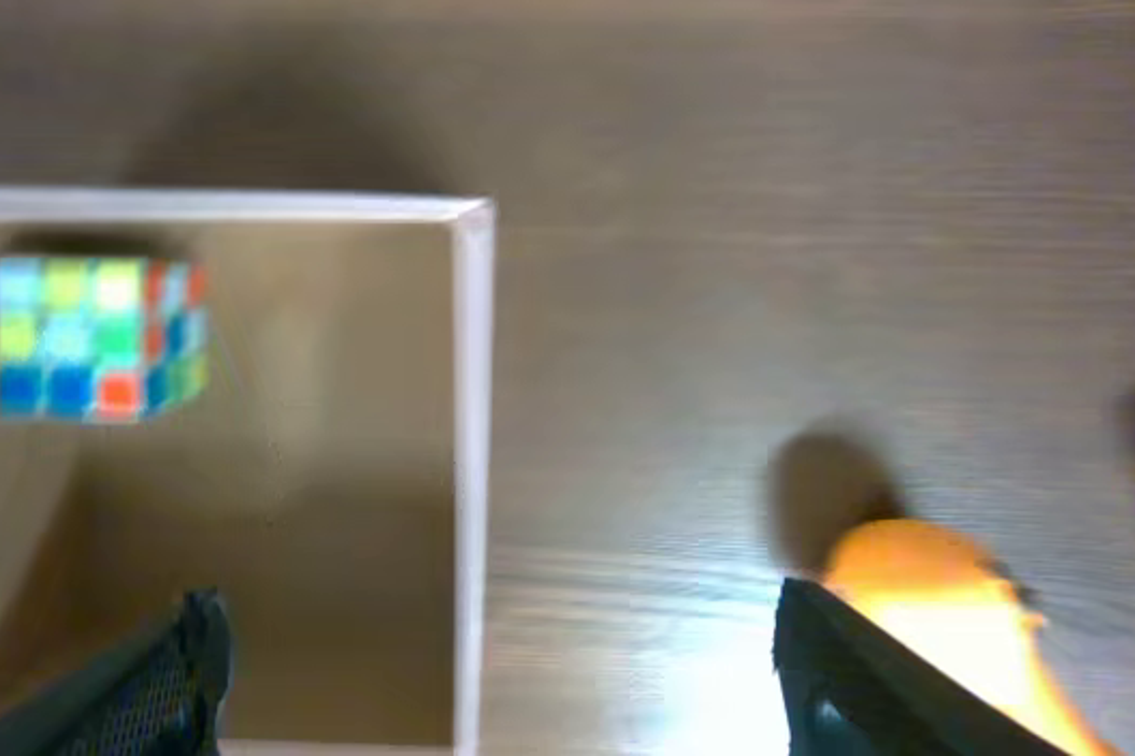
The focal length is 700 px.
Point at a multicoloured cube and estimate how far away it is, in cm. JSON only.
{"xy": [97, 316], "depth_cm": 25.7}
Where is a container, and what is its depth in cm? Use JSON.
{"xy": [293, 495], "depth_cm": 32.4}
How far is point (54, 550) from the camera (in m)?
0.29
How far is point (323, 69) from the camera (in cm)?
30.2
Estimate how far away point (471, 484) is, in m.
0.32
